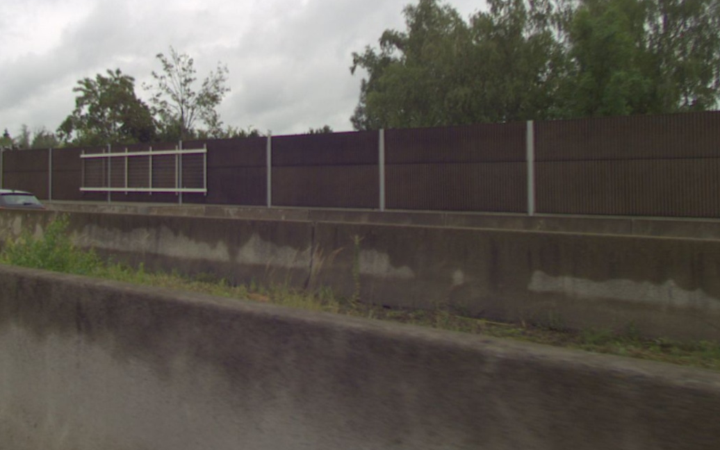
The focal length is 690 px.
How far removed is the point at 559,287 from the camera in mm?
7611

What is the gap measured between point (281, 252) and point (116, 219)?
365cm

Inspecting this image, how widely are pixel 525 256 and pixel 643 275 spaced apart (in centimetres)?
113

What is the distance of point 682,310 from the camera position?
6.95 metres

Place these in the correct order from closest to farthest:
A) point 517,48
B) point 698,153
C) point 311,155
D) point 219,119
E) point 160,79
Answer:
point 698,153, point 311,155, point 517,48, point 219,119, point 160,79

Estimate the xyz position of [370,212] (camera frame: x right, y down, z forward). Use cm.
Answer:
(32, -53, 2911)

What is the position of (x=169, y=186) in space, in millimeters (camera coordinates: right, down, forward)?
(-9954, -1929, 35272)

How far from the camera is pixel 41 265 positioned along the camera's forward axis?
38.3 feet

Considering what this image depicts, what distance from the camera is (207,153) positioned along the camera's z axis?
33.7 meters

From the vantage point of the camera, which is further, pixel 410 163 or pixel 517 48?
pixel 517 48

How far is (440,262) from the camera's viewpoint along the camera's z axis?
27.1 ft

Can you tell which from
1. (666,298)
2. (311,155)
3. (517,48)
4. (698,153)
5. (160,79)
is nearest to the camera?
(666,298)

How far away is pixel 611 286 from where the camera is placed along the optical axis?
7329mm

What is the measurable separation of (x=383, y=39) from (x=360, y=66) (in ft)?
9.64

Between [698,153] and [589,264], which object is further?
[698,153]

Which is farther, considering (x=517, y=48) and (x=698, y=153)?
(x=517, y=48)

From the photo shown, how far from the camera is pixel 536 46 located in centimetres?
3601

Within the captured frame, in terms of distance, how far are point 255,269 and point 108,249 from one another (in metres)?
3.26

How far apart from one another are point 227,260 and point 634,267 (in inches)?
210

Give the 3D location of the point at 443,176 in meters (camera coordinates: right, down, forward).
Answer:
(3.10, -1.84, 27.25)

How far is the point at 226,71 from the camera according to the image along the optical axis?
58.1m

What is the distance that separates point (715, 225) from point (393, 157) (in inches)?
448

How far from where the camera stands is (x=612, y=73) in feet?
111
